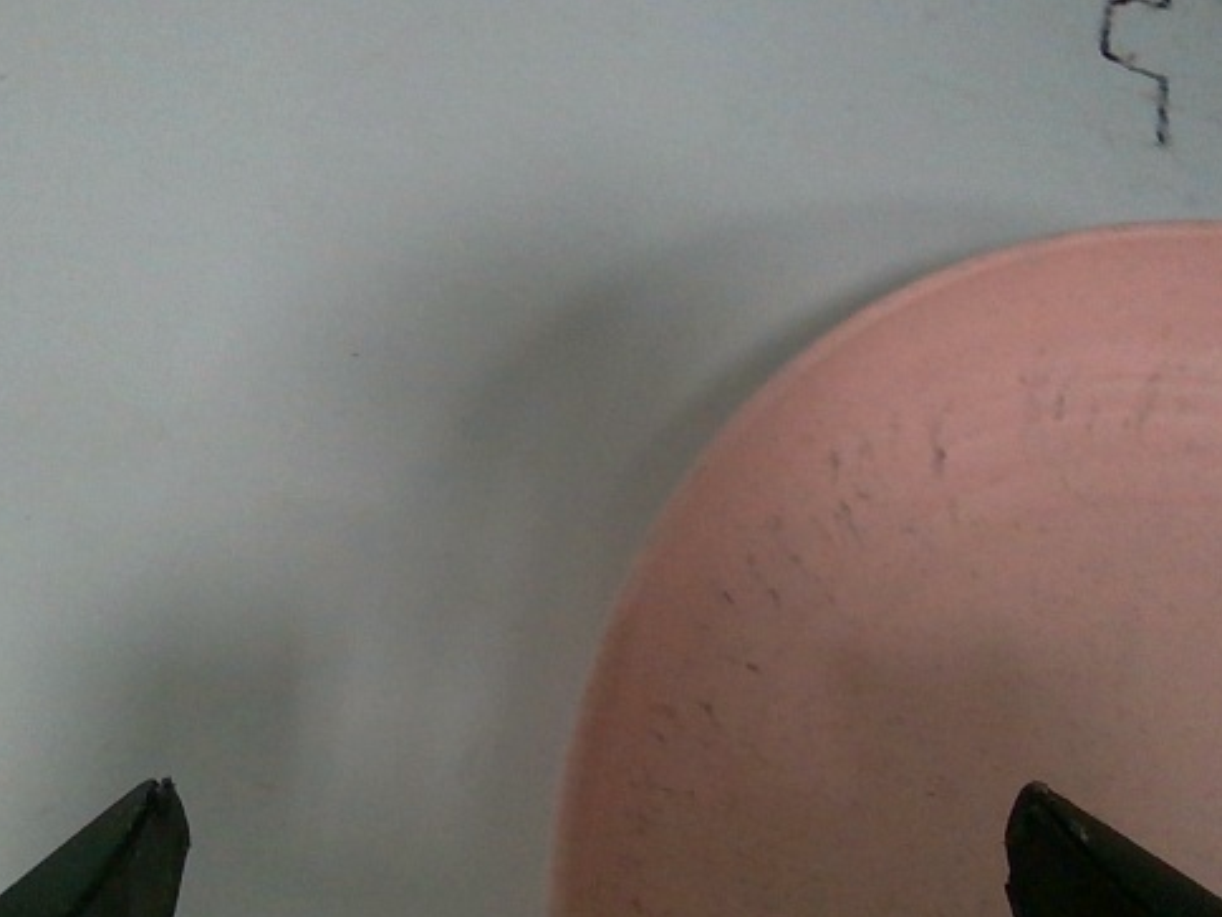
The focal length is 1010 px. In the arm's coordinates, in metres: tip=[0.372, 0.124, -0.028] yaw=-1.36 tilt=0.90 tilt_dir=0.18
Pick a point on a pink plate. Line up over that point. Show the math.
Pink plate: at (975, 562)
Spot straight below the gripper: (533, 834)
Error right in the image ≈ 0.078 m
Error up in the image ≈ 0.050 m
Image right, in the arm's axes = (cos(yaw), sin(yaw)) = (cos(-1.36), sin(-1.36)) = (0.209, -0.978)
Image up, in the arm's axes = (-sin(yaw), cos(yaw)) = (0.978, 0.209)
Move = error right × image right + error up × image up = 0.078 × (0.209, -0.978) + 0.050 × (0.978, 0.209) = (0.065, -0.066) m
Target = tip + move = (0.372, 0.124) + (0.065, -0.066) = (0.437, 0.058) m
Distance to move = √(0.065² + (-0.066)²) = 0.093 m
Lined up to begin with (within 0.02 m)? 0.093 ≥ 0.02, so no
